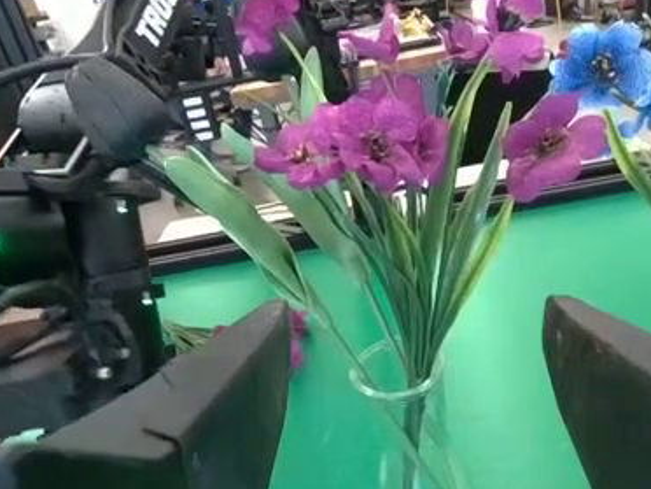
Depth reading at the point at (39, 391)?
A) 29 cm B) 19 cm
A

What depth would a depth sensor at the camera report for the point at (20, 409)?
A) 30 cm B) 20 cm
A

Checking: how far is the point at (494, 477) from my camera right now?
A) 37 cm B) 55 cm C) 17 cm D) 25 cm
A

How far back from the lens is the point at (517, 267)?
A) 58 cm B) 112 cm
A

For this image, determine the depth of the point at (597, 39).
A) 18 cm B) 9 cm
A

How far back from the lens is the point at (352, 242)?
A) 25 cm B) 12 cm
A

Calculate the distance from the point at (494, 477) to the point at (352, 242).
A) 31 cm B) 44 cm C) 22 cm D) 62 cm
C

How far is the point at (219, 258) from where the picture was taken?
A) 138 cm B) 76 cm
B

